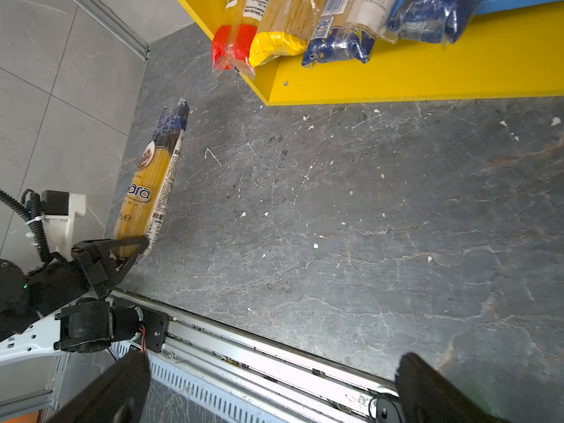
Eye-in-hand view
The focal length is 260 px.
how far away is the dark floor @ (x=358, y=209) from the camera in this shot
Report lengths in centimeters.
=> Around 40.2 cm.
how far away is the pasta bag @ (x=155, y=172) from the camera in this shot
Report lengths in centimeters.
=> Around 42.7 cm.
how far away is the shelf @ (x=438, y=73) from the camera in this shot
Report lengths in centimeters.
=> Around 38.5 cm.
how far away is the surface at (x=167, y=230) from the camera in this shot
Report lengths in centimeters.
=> Around 59.4 cm.
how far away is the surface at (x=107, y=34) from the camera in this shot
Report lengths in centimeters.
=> Around 79.0 cm.
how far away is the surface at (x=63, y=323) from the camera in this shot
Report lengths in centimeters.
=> Around 43.5 cm.
